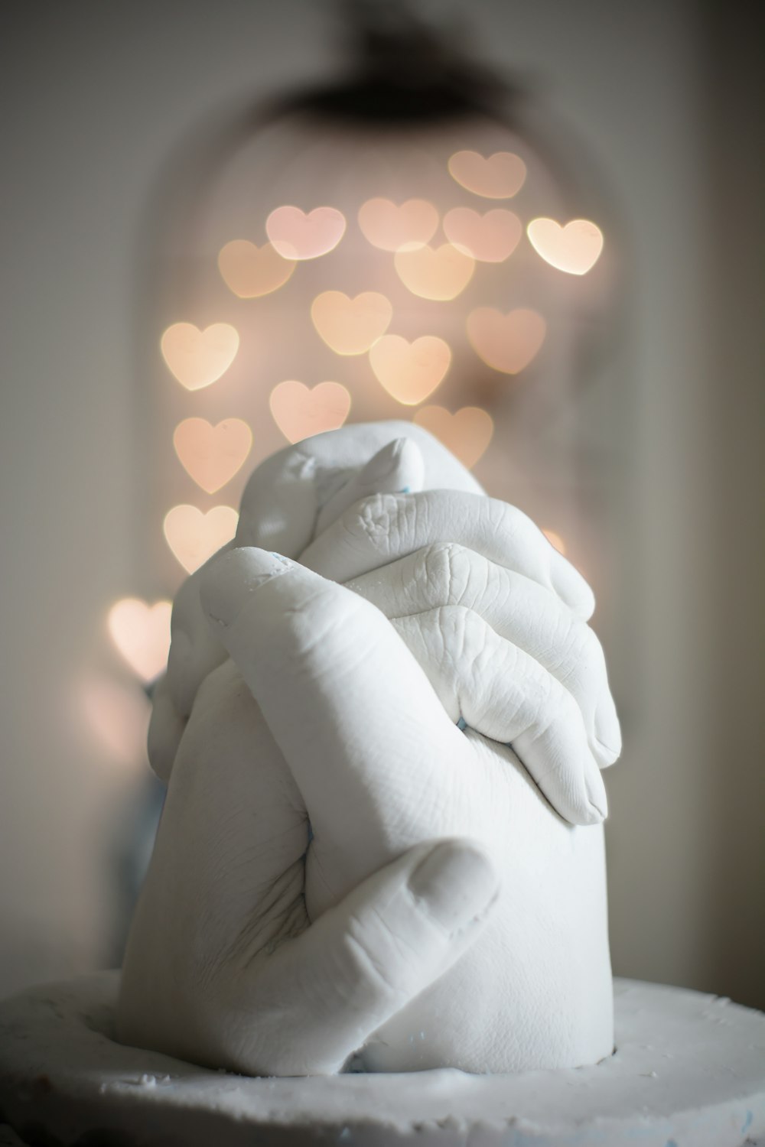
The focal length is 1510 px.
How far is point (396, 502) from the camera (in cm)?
44.1
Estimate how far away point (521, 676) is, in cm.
40.7
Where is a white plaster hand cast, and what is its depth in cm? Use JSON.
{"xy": [380, 786], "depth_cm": 37.3}
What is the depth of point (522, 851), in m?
0.399
